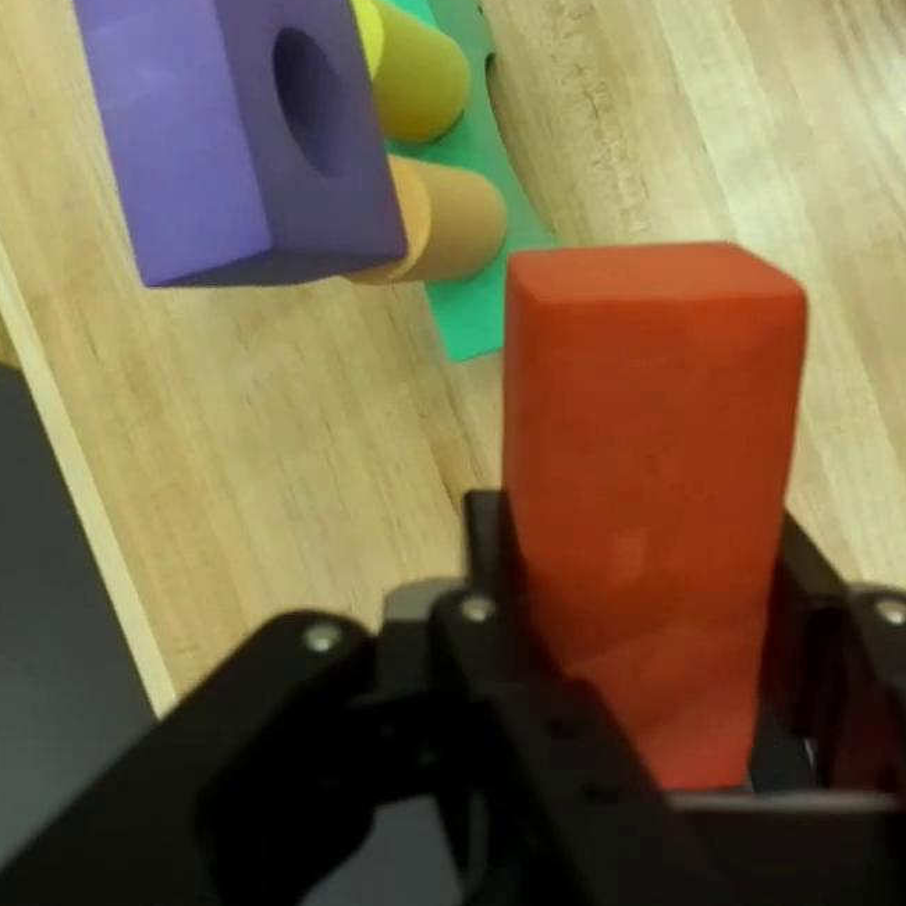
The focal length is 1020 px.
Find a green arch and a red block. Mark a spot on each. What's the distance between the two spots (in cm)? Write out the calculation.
Green arch: at (480, 316), depth ≈ 36.6 cm
Red block: at (650, 476), depth ≈ 14.1 cm
Offset in the image plane ≈ 5.3 cm
Depth offset = 36.6 − 14.1 = 22.5 cm
Distance = √(offset in the image plane² + depth offset²) = √(5.3² + 22.5²) = 23.1 cm
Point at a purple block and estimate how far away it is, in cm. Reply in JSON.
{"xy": [177, 113], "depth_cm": 22.4}
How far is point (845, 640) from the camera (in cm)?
12.4
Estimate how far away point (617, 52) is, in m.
0.41
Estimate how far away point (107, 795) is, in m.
0.09
